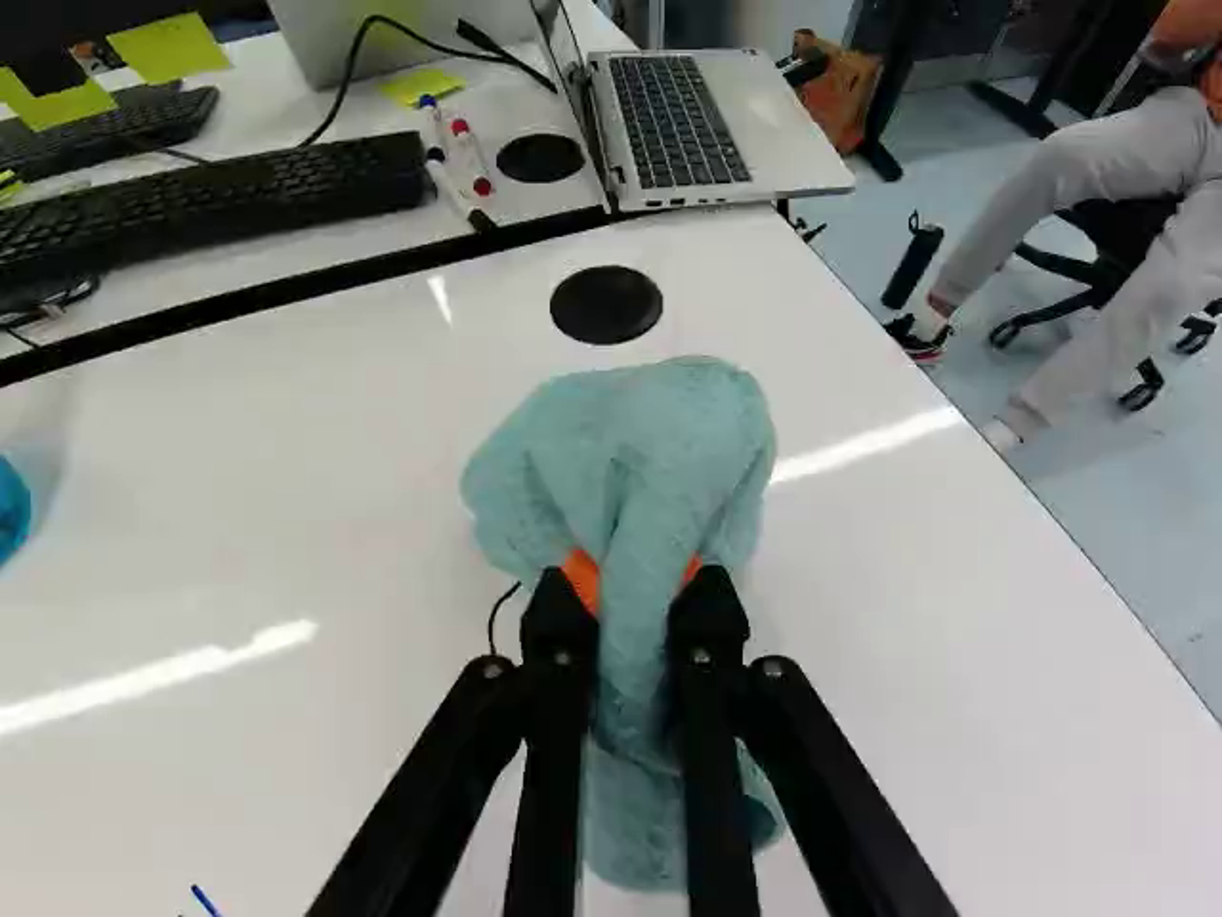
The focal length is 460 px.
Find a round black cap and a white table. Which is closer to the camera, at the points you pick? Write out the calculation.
Round black cap: at (606, 304), depth: about 36.5 cm
White table: at (289, 497), depth: about 28.5 cm
Comparison: 28.5 < 36.5
Closer: white table
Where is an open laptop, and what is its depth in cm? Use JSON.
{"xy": [697, 125], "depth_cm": 46.5}
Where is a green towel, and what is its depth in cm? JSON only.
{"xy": [621, 461], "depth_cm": 13.2}
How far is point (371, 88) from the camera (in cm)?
54.6
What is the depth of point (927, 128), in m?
2.009
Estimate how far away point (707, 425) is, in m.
0.135
